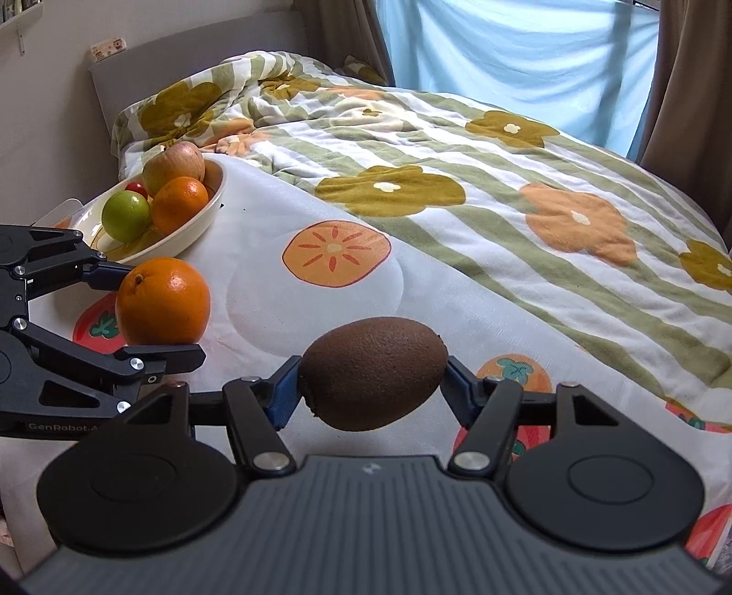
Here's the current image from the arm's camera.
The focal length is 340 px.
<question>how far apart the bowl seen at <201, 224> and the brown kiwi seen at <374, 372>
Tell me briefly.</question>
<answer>Close to 0.230 m.</answer>
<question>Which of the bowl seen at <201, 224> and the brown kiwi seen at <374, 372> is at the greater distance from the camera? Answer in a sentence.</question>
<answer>The bowl is further.</answer>
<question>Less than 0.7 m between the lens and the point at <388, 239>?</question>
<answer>Yes.</answer>
